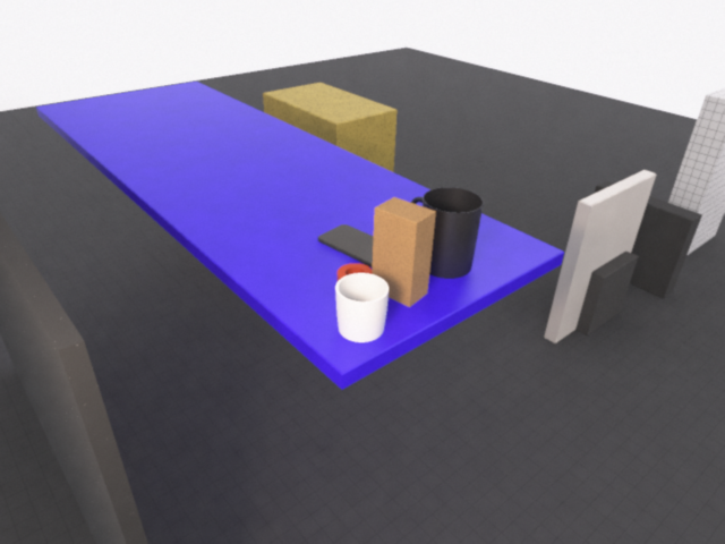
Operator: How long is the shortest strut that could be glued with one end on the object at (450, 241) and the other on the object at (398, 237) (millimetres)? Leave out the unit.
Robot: 46
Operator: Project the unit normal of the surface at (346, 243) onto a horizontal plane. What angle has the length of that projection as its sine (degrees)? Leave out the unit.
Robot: 0
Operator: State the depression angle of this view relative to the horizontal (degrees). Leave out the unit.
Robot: 33
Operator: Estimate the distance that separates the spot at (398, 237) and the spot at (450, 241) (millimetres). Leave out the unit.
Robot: 116
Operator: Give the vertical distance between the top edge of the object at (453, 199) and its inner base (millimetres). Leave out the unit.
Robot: 120
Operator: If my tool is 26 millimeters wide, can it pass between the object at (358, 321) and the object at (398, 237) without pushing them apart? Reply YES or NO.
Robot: YES
